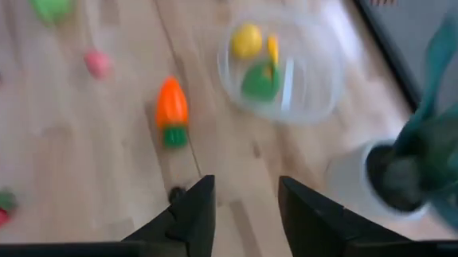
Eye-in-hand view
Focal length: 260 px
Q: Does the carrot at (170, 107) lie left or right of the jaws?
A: The answer is left.
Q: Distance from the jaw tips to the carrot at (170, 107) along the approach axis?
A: I'd say 208 millimeters.
